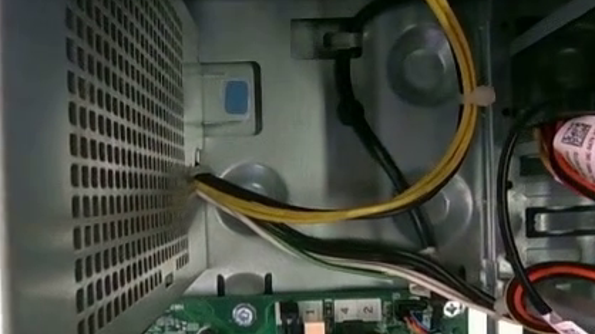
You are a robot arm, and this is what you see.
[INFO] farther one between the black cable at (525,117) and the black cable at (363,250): black cable at (363,250)
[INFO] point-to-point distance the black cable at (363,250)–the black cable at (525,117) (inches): 2.7
